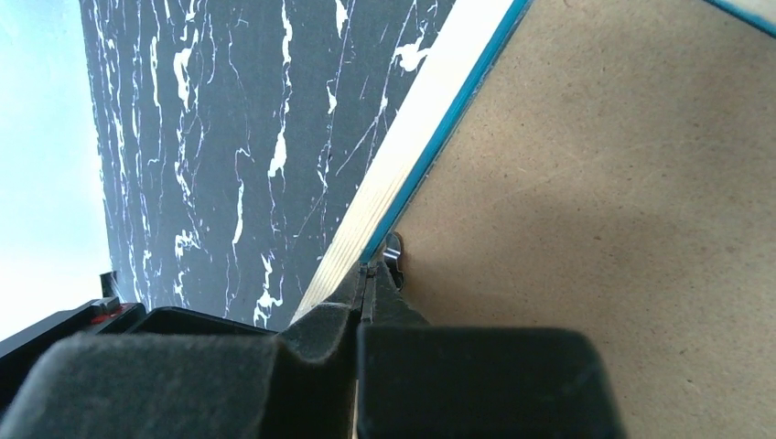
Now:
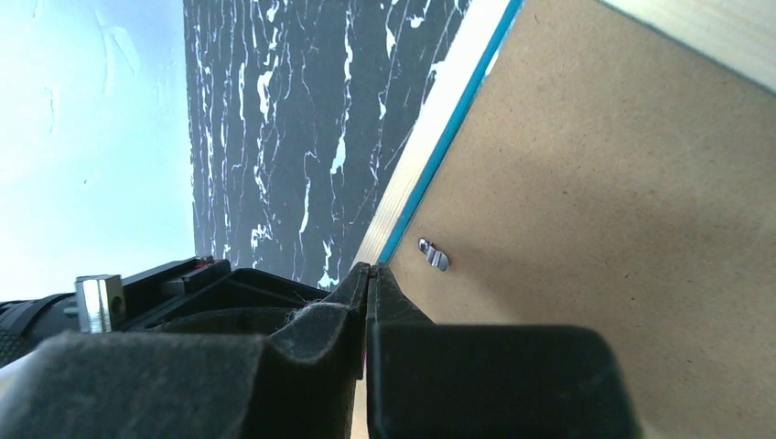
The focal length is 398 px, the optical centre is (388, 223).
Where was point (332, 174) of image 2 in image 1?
[270, 177]
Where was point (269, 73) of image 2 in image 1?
[187, 51]
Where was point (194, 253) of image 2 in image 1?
[109, 259]
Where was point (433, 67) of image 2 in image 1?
[398, 51]
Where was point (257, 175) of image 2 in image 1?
[179, 172]
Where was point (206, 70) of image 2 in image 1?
[109, 44]
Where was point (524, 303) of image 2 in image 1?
hidden
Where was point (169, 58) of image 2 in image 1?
[61, 26]
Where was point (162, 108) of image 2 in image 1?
[56, 88]
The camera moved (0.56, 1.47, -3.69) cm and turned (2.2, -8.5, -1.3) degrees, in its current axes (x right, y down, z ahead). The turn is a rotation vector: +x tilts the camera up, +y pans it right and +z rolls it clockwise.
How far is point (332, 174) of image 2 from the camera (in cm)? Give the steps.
In image 1: (270, 177)
Lens distortion: small
With the camera's turn undone = (270, 177) rotated by (-2.2, 8.5, 1.3) degrees = (333, 192)
Disparity in y = 192 - 174 = 18 px
Pixels from centre = 192 - 223 = -31 px
Depth = (focal length * move down - pixels from centre * move ahead) / disparity = (398 * 1.47 - (-31) * (-3.69)) / 18 = (585.06 - 114.39) / 18 = 470.67 / 18 = 26.1 cm
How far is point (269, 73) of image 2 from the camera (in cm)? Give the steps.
In image 1: (187, 51)
Lens distortion: small
With the camera's turn undone = (187, 51) rotated by (-2.2, 8.5, 1.3) degrees = (262, 75)
Disparity in x = 262 - 269 = -7 px, too small to triangulate
Depth by eye: about 31.7 cm
